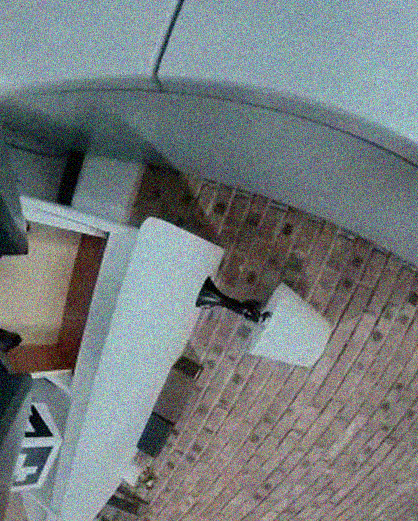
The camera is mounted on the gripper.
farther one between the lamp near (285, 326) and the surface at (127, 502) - the surface at (127, 502)
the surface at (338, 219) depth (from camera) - 26.6 inches
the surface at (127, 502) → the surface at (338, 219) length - 61.2 inches
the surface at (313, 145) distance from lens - 13.4 inches
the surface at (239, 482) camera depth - 32.7 inches
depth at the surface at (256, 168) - 21.6 inches
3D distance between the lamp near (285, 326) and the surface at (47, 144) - 40.7 inches
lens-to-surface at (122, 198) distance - 36.1 inches
